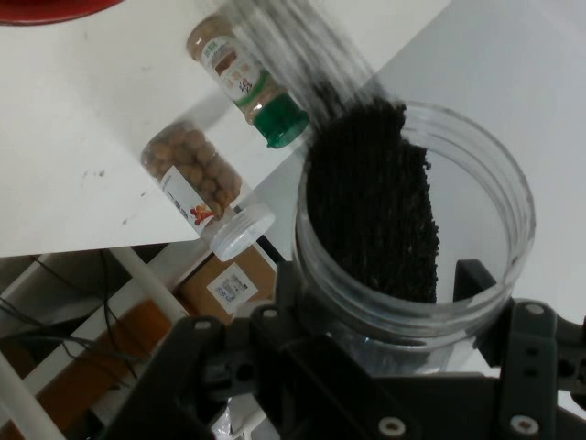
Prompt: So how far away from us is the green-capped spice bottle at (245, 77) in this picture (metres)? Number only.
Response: 0.391

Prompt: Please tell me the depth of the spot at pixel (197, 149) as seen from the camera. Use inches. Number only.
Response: 19.4

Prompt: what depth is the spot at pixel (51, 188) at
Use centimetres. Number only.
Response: 43.7

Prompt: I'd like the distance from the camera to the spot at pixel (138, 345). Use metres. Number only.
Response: 1.279

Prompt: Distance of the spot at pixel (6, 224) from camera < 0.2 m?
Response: No.

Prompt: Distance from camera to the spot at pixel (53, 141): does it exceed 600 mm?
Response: No.

